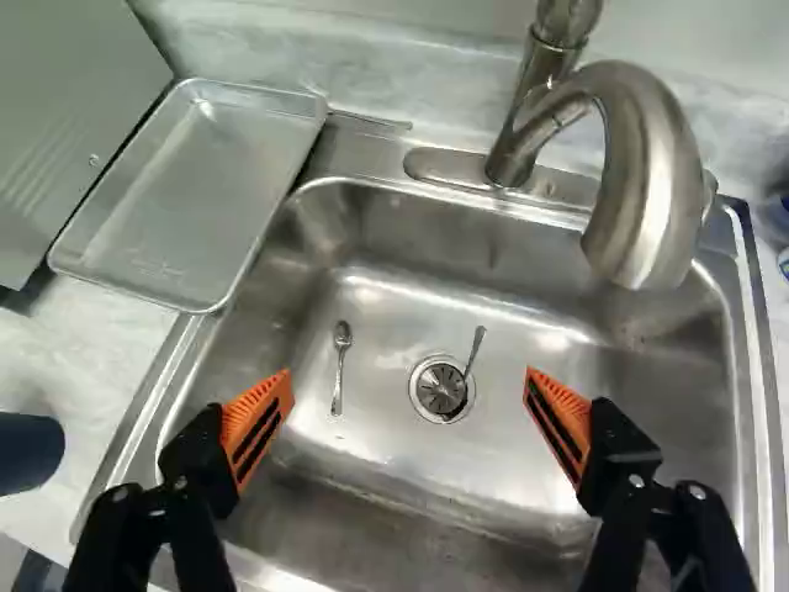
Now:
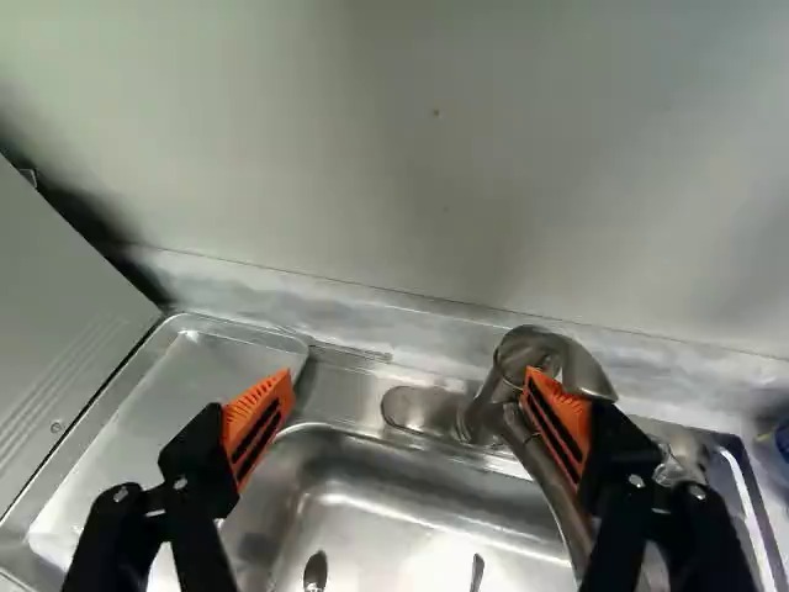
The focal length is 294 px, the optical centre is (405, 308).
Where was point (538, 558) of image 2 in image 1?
[534, 326]
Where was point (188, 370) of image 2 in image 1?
[206, 135]
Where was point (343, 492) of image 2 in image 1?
[363, 276]
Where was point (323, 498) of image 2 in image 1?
[346, 280]
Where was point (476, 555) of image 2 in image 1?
[480, 326]
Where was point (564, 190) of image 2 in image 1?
out of view
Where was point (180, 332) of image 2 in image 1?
[193, 100]
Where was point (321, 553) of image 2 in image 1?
[346, 322]
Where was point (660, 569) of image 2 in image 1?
[648, 300]
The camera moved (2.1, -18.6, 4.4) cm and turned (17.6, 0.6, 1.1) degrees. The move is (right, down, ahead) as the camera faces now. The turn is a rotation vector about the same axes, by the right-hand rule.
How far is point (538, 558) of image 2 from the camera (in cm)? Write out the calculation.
In image 1: (534, 326)
Lens distortion: small
With the camera's turn undone = (534, 326) rotated by (-17.6, -0.6, -1.1) degrees = (540, 418)
Parallax in y = 418 − 558 = -140 px
Pixels from centre = 418 − 308 = 110 px
Depth = (focal length × move down − pixels from centre × move ahead) / parallax = (294 × (-18.6) − 110 × 4.4) / (-140) = (-5468.4 − 484) / (-140) = -5952.4 / (-140) = 42.5 cm
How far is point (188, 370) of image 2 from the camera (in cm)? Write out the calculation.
In image 1: (206, 135)
Lens distortion: small
With the camera's turn undone = (206, 135) rotated by (-17.6, -0.6, -1.1) degrees = (223, 243)
Parallax in y = 243 − 370 = -127 px
Pixels from centre = 243 − 308 = -65 px
Depth = (focal length × move down − pixels from centre × move ahead) / parallax = (294 × (-18.6) − (-65) × 4.4) / (-127) = (-5468.4 − (-286)) / (-127) = -5182.4 / (-127) = 40.8 cm
